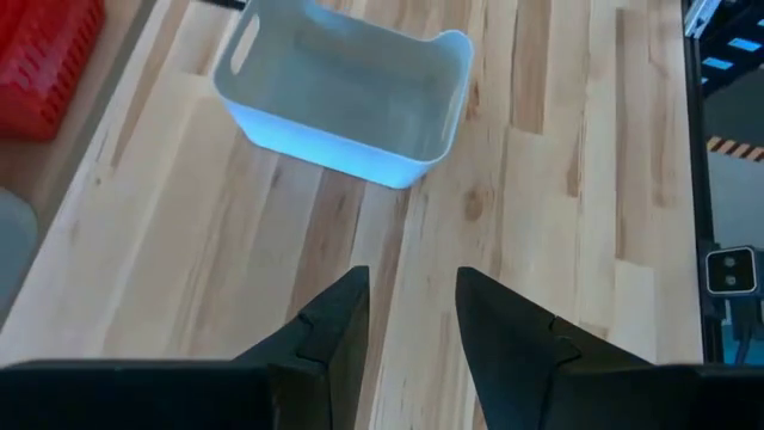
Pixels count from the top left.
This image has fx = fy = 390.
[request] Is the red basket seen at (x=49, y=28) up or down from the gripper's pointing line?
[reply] up
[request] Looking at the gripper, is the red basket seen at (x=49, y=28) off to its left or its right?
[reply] left
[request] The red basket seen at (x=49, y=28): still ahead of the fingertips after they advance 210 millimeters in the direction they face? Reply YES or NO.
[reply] NO
